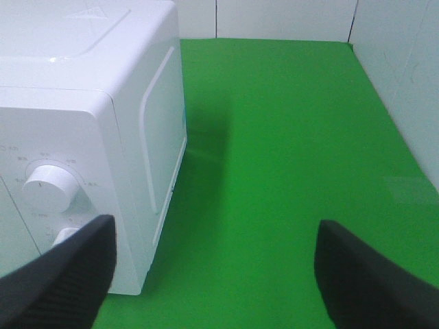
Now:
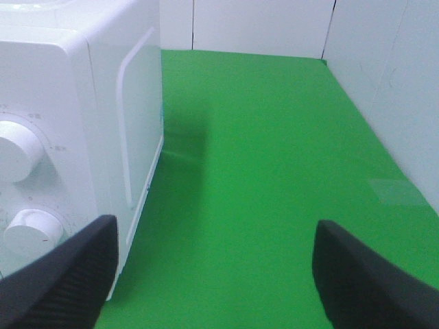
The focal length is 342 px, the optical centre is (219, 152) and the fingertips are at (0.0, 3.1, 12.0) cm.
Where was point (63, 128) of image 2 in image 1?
[94, 170]
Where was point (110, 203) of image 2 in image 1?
[136, 219]
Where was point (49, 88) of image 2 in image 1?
[81, 141]
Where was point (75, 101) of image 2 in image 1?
[102, 151]
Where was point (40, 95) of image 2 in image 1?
[74, 146]
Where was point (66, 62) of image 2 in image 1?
[94, 122]
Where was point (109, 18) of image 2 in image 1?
[130, 64]
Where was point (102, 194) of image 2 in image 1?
[129, 214]
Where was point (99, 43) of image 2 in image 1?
[122, 93]
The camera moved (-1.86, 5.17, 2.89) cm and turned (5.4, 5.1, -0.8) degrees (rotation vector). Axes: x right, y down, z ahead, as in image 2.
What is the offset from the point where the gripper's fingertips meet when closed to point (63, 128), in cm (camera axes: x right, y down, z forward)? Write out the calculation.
Match in image 1: (94, 170)
Lens distortion: small
Corrected for the turn = (94, 170) rotated by (-5.4, -5.1, 0.8) degrees = (56, 202)
Disparity in y = 202 - 128 = 74 px
Pixels from centre = 202 - 152 = 50 px
Depth = (focal length * move down - pixels from centre * move ahead) / disparity = (342 * 5.17 - 50 * 2.89) / 74 = (1768.14 - 144.5) / 74 = 1623.64 / 74 = 21.9 cm
Right of the camera = (x - centre x) * depth / focal length = (63 - 219) * 21.9 / 342 = -10.0 cm
Down from the camera = (y - centre y) * depth / focal length = (128 - 152) * 21.9 / 342 = -1.5 cm
From the fingertips = (right, down, depth) - fingertips = (-10.0, -1.5, 21.9) - (0.0, 3.1, 12.0) = (-10.0, -4.6, 9.9) cm
Is that point where the fingertips would close? no
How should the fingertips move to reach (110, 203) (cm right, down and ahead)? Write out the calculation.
Match in image 1: (136, 219)
Lens distortion: small
Corrected for the turn = (136, 219) rotated by (-5.4, -5.1, 0.8) degrees = (99, 254)
Disparity in y = 254 - 203 = 51 px
Pixels from centre = 254 - 152 = 102 px
Depth = (focal length * move down - pixels from centre * move ahead) / disparity = (342 * 5.17 - 102 * 2.89) / 51 = (1768.14 - 294.78) / 51 = 1473.36 / 51 = 28.9 cm
Right of the camera = (x - centre x) * depth / focal length = (110 - 219) * 28.9 / 342 = -9.2 cm
Down from the camera = (y - centre y) * depth / focal length = (203 - 152) * 28.9 / 342 = 4.3 cm
From the fingertips = (right, down, depth) - fingertips = (-9.2, 4.3, 28.9) - (0.0, 3.1, 12.0) = (-9.2, 1.2, 16.9) cm
Is that point where the fingertips would close? no
